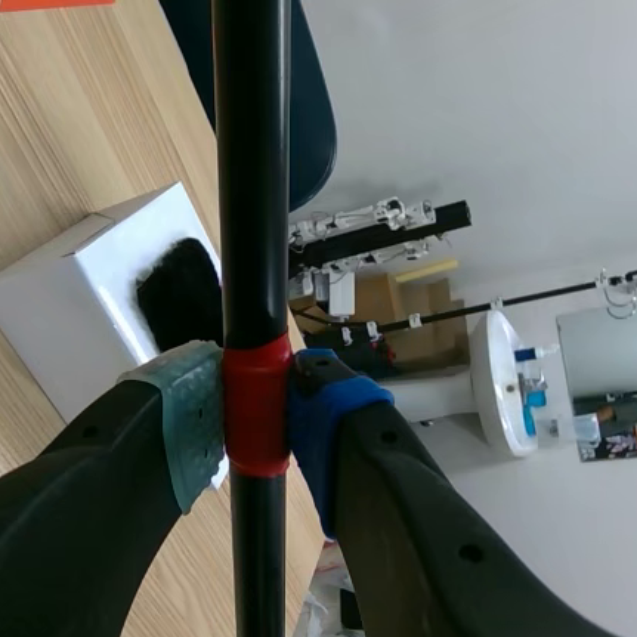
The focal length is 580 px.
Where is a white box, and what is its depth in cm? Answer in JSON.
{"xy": [62, 303], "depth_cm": 28.8}
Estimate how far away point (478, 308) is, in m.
1.764
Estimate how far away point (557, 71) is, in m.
1.445
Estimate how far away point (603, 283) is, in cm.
164.4
